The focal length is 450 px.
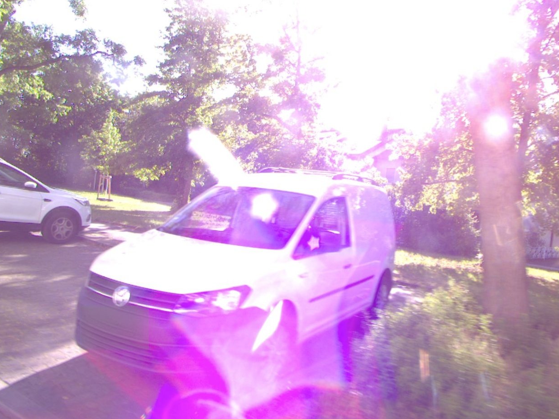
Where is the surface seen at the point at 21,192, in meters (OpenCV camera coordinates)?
(-5.11, -0.33, 9.38)

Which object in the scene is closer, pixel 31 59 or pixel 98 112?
pixel 31 59

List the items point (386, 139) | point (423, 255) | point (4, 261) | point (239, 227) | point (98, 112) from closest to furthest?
point (239, 227)
point (4, 261)
point (423, 255)
point (386, 139)
point (98, 112)

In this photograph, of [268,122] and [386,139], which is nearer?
[268,122]

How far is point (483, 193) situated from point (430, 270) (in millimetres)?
8350

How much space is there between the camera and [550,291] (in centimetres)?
1051

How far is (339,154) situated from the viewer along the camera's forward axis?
18.5 meters

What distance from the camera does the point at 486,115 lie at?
4.06 metres

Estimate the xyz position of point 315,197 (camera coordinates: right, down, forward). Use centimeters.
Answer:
(36, -11, 436)

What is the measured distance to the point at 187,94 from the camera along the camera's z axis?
24.2 metres

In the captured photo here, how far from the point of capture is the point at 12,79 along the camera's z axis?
42.7 ft

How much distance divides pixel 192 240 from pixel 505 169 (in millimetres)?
2942

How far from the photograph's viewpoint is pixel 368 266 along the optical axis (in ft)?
17.1

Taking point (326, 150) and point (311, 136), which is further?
point (311, 136)

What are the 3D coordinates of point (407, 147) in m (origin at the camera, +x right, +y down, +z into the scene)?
(4.87, -2.27, 16.56)

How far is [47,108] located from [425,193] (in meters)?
42.5

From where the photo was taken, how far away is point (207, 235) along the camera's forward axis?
411 centimetres

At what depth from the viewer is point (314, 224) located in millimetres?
4141

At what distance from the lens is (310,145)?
2065 centimetres

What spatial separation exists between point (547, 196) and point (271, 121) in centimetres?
1204

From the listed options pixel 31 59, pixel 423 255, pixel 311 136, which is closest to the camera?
pixel 31 59

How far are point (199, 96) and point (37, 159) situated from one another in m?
48.6

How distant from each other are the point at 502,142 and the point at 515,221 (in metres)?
0.72
